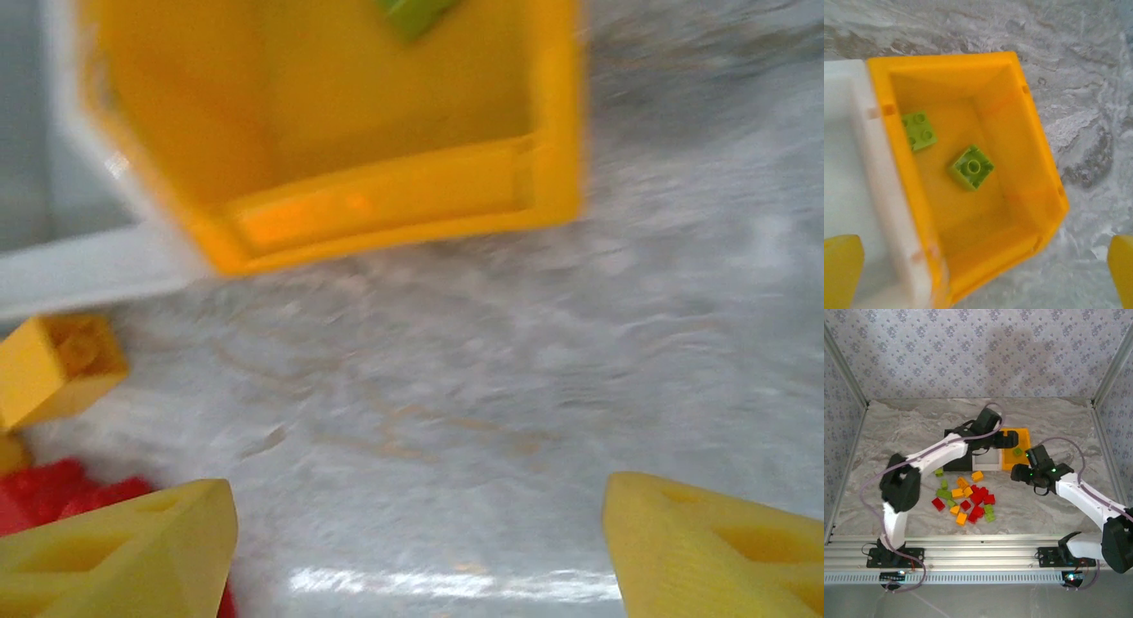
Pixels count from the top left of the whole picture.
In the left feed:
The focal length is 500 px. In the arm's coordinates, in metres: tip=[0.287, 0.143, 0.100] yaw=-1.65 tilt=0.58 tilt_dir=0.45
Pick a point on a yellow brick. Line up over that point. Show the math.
Yellow brick: pixel (58, 367)
Where the gripper would land: (495, 422)
Offset right in the image ~ -0.165 m
Offset up in the image ~ 0.021 m
Image right, in the arm's axes = (cos(yaw), sin(yaw)) = (cos(-1.65), sin(-1.65)) = (-0.079, -0.997)
Image up, in the arm's axes = (-sin(yaw), cos(yaw)) = (0.997, -0.079)
Move = offset right * image right + offset up * image up = -0.165 * (-0.079, -0.997) + 0.021 * (0.997, -0.079) = (0.034, 0.163) m
Target = tip + move = (0.287, 0.143) + (0.034, 0.163) = (0.321, 0.306) m
Distance to move = sqrt(0.034**2 + 0.163**2) = 0.167 m
Lined up to begin with (within 0.02 m)? 0.167 >= 0.02, so no
